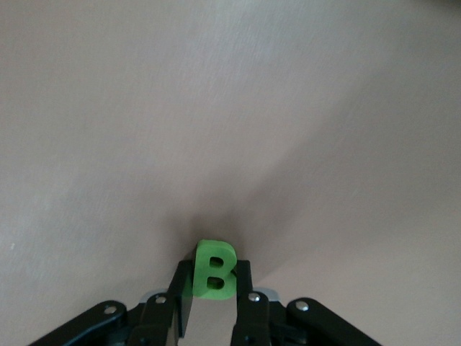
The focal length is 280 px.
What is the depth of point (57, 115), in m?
0.143
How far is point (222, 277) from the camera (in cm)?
15.1
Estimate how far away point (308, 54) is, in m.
0.149
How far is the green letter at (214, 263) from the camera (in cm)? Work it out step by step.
Real size ≈ 3.2 cm
Endpoints: (214, 299), (215, 241)
Size in the image = √((215 − 214)² + (299 − 241)²) = 58 px
Distance from the camera = focal length × real size / size in the image = 280 × 3.2 / 58 = 15.4 cm
